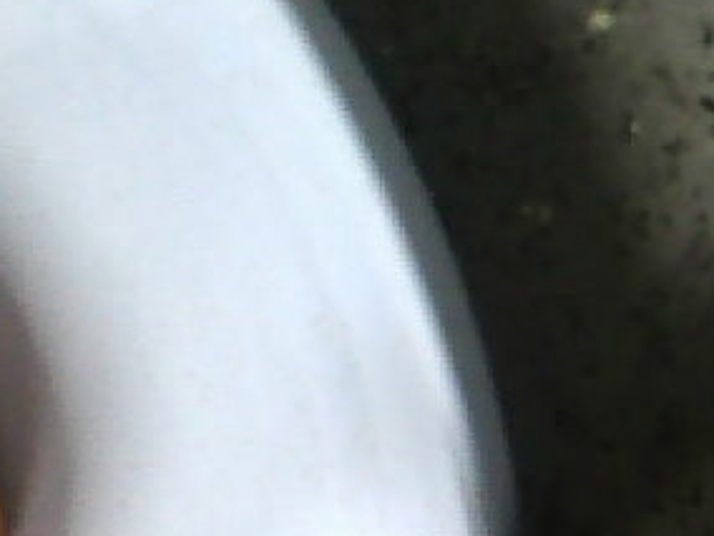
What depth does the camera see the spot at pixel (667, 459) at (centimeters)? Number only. 12.4
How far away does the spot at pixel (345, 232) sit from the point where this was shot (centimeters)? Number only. 13.4
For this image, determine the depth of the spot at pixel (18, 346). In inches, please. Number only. 6.8
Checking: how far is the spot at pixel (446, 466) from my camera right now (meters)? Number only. 0.131
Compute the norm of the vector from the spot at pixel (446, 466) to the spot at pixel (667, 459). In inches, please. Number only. 0.9
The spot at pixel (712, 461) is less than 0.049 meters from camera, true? No.
